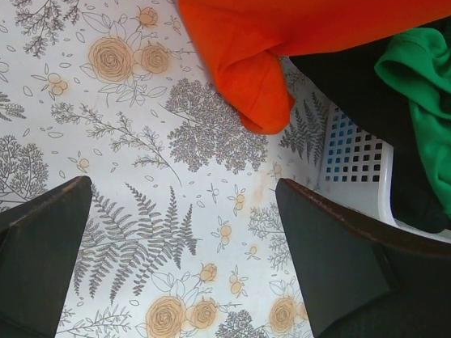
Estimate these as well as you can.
Before grasping the white basket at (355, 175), does the gripper need to go left? Yes or no?
Answer: No
remaining TCP advance to the white basket?
Answer: About 4.0 in.
fingertips to the orange cloth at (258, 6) under 3.7 in? Yes or no?
Answer: No
